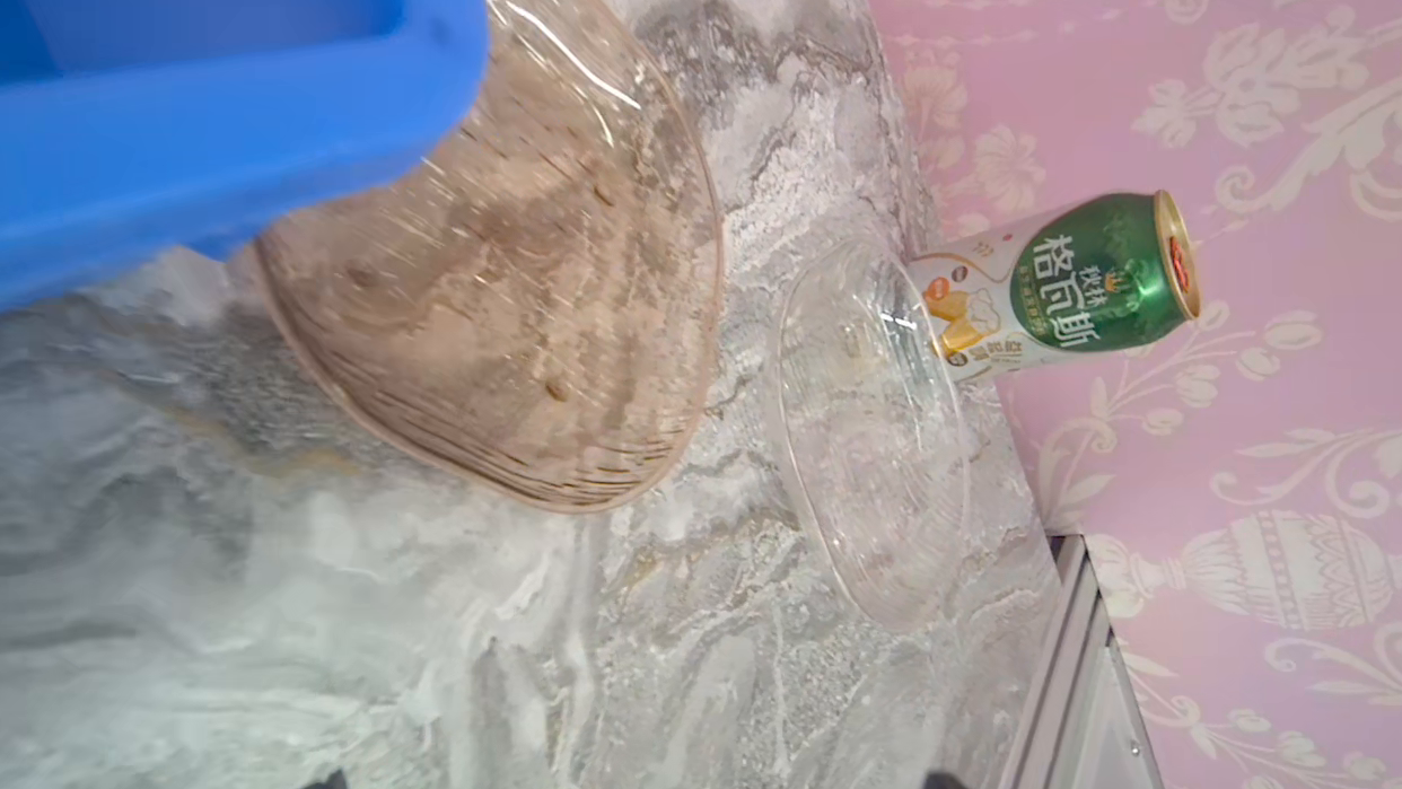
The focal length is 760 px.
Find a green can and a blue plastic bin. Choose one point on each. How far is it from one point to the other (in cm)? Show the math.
Green can: at (1051, 289), depth ≈ 32.9 cm
Blue plastic bin: at (43, 2), depth ≈ 13.9 cm
Offset across the image ≈ 29.0 cm
Depth offset = 32.9 − 13.9 = 19.0 cm
Total distance = √(offset across the image² + depth offset²) = √(29.0² + 19.0²) = 34.7 cm
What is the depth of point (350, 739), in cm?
16.4
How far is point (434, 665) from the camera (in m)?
0.18
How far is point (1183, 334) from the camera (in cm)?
45.4
